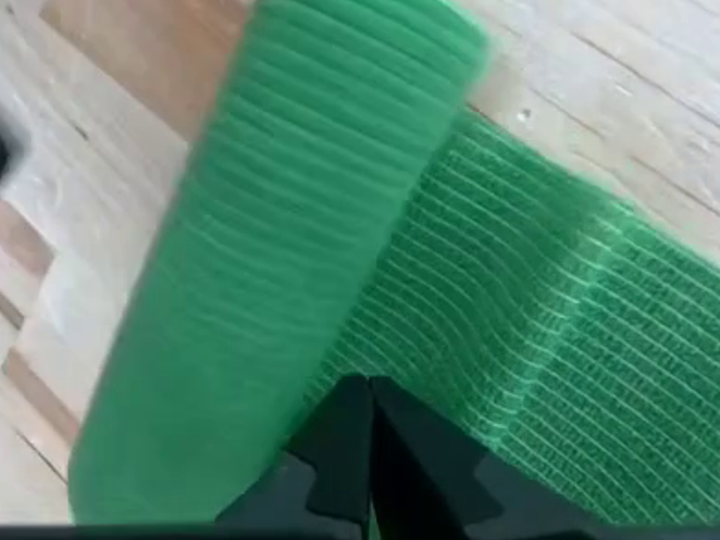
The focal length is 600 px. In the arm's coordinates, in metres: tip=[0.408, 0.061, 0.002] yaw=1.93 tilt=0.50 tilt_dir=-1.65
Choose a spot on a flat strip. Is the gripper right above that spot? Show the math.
Flat strip: pixel (423, 362)
Spot straight below the gripper: (391, 383)
Offset right in the picture ~ 0.011 m
Offset up in the picture ~ 0.009 m
Picture right, in the arm's axes = (cos(yaw), sin(yaw)) = (cos(1.93), sin(1.93)) = (-0.352, 0.936)
Picture up, in the arm's axes = (-sin(yaw), cos(yaw)) = (-0.936, -0.352)
Move = offset right * picture right + offset up * picture up = 0.011 * (-0.352, 0.936) + 0.009 * (-0.936, -0.352) = (-0.012, 0.007) m
Goal = tip + move = (0.408, 0.061) + (-0.012, 0.007) = (0.396, 0.068) m
Distance to move = sqrt((-0.012)**2 + 0.007**2) = 0.014 m
Lined up (within 0.02 m)? 0.014 < 0.02, so yes
